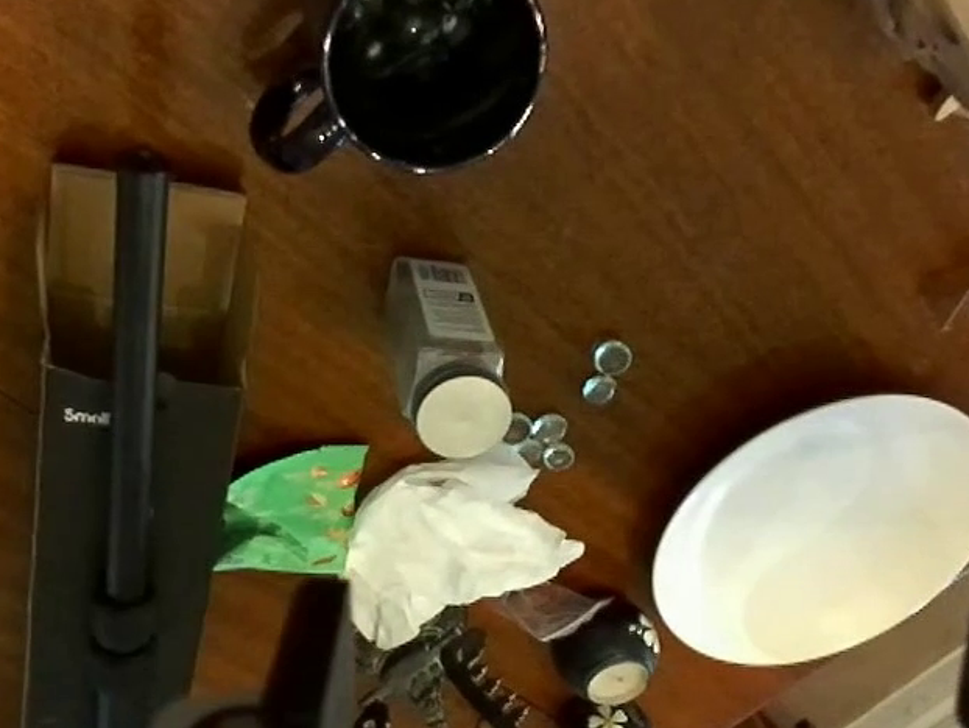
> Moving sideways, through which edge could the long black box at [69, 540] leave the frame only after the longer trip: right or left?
right
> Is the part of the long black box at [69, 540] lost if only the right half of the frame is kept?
yes
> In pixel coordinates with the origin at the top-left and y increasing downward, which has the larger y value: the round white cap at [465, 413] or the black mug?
the round white cap
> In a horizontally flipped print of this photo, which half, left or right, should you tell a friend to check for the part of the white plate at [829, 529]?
left
